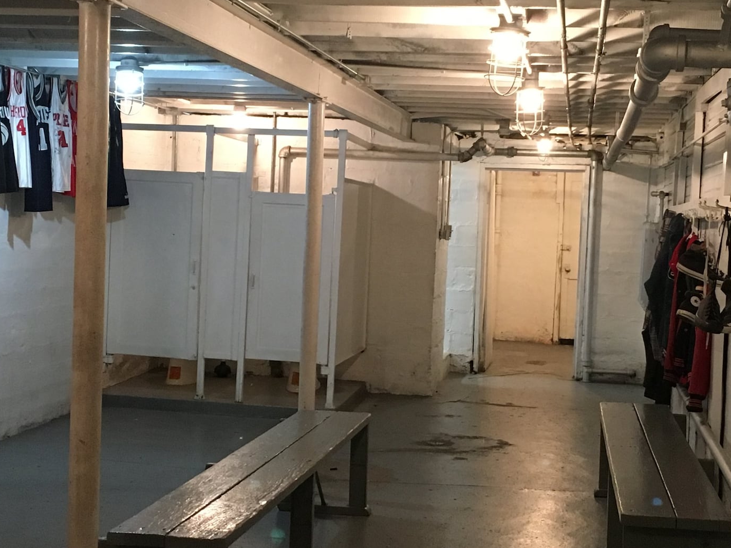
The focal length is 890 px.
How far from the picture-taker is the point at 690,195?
6.15m

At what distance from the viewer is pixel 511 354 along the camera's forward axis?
10767 millimetres

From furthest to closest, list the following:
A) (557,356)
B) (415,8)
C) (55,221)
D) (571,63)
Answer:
(557,356)
(55,221)
(571,63)
(415,8)

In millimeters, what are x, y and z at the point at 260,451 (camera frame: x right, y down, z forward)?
(-461, 775, 3884)

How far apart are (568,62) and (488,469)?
252 cm

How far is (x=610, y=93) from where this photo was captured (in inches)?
248

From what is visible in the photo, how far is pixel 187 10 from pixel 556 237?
29.3ft

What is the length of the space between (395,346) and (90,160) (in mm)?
5446

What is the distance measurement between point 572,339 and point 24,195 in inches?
309

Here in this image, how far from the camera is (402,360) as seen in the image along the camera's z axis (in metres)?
8.10

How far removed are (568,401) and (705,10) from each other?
14.8ft

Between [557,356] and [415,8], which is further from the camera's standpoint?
[557,356]

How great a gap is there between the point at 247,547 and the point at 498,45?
2.50m

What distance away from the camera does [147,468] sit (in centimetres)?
531

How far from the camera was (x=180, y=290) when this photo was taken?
6953 mm

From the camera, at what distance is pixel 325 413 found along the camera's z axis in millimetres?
4775

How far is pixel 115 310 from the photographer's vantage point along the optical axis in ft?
23.1

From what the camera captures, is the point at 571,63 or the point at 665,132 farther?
the point at 665,132

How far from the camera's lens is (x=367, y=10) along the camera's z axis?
14.2 ft

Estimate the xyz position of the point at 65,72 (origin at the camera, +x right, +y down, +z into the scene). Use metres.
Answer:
(-2.07, -1.39, 6.18)

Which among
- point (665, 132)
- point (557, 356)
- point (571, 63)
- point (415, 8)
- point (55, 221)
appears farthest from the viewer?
point (557, 356)

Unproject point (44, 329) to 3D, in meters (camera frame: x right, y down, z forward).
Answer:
(-2.32, 0.40, 6.44)

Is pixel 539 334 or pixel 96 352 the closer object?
pixel 96 352
